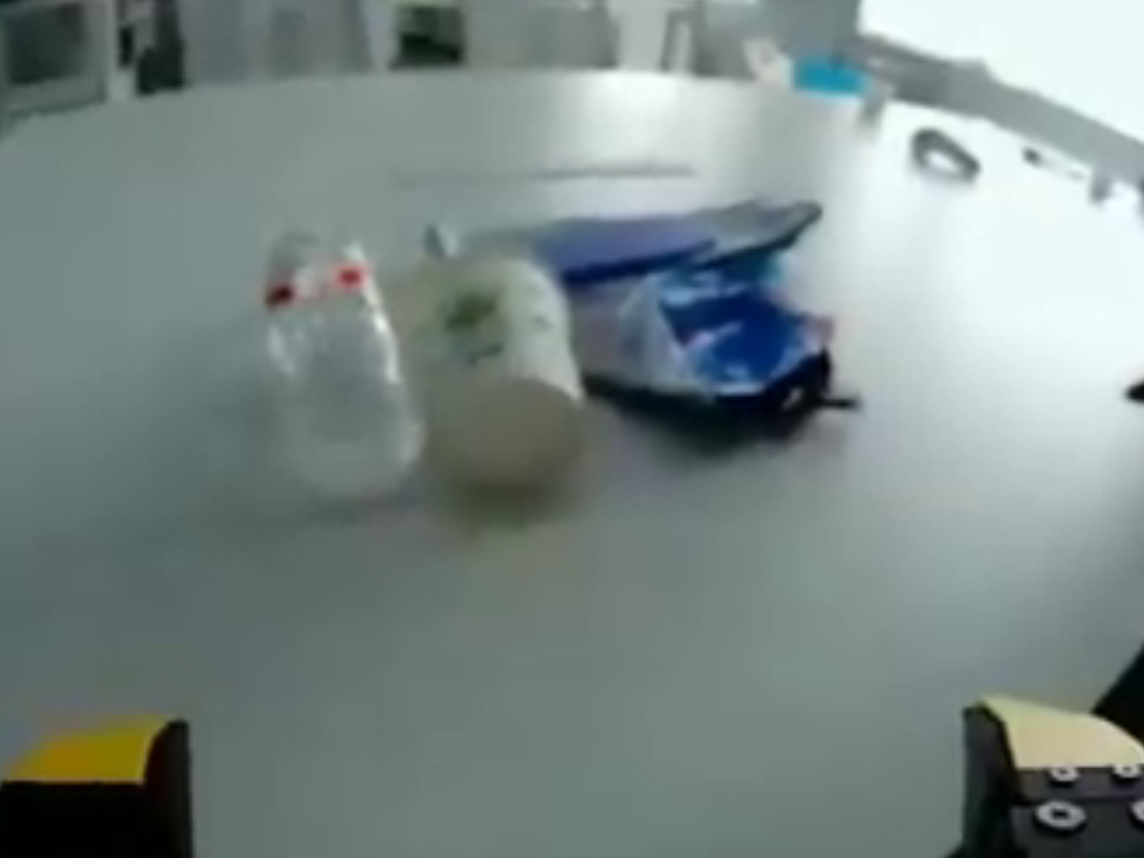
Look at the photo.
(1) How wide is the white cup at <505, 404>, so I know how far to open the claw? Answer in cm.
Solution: 5.4 cm
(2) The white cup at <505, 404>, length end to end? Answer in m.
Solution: 0.095 m
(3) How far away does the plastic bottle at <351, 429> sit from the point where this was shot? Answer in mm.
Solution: 260 mm
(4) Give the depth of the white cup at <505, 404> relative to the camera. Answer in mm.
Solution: 256 mm
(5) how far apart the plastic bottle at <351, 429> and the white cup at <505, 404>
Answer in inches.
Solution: 2.2 in
